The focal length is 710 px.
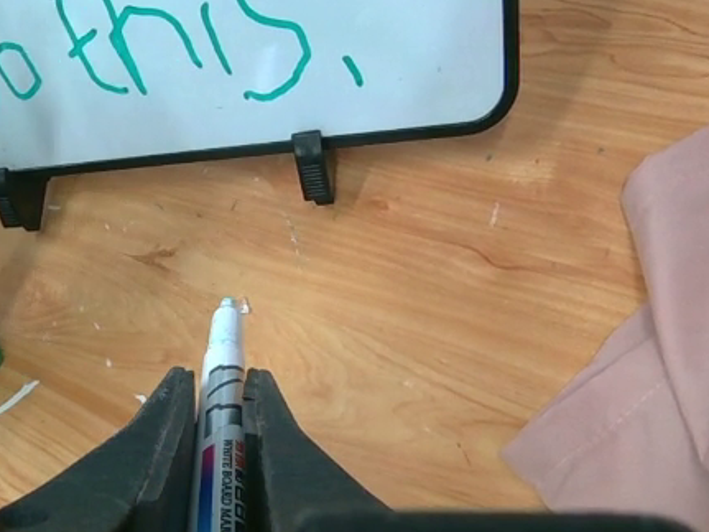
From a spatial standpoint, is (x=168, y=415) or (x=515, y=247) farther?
(x=515, y=247)

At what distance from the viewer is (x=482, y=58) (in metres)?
0.293

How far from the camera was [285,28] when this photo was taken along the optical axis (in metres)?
0.293

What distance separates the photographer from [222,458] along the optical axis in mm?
110

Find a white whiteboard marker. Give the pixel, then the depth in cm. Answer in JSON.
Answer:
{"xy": [216, 462], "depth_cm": 11.0}

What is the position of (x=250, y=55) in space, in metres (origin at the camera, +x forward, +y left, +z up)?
(0.301, 0.045, 0.089)

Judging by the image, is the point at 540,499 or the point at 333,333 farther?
the point at 333,333

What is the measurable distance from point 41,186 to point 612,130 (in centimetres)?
27.8

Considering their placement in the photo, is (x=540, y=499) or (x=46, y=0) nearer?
(x=540, y=499)

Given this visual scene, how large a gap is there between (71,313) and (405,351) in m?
0.167

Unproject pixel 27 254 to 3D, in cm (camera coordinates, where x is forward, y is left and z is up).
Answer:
(35.8, 17.5, 0.6)

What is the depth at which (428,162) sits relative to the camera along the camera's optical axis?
0.335 meters

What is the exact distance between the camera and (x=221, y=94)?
31.1 cm

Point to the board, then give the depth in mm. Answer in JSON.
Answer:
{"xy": [417, 0], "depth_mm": 283}

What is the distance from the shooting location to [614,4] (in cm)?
35.0

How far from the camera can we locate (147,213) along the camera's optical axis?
35.3 centimetres

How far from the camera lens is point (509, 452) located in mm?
275

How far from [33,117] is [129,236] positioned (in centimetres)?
7.3

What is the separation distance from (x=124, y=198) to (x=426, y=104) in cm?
16.3
